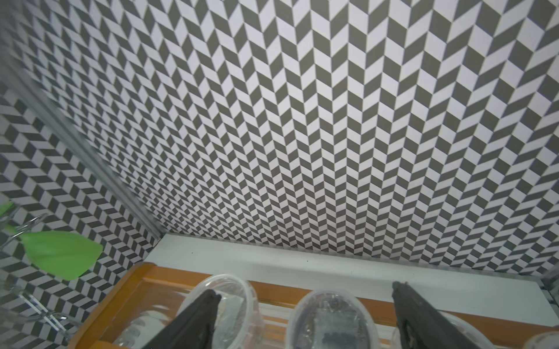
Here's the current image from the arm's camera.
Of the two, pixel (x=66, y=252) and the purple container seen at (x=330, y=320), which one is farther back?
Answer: That would be pixel (x=66, y=252).
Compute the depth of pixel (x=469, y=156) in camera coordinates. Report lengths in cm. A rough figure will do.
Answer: Approximately 32 cm.
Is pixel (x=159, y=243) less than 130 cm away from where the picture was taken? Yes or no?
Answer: Yes.
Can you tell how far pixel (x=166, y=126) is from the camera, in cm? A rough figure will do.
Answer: Approximately 43 cm.
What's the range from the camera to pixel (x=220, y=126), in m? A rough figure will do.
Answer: Somewhere near 0.40 m.
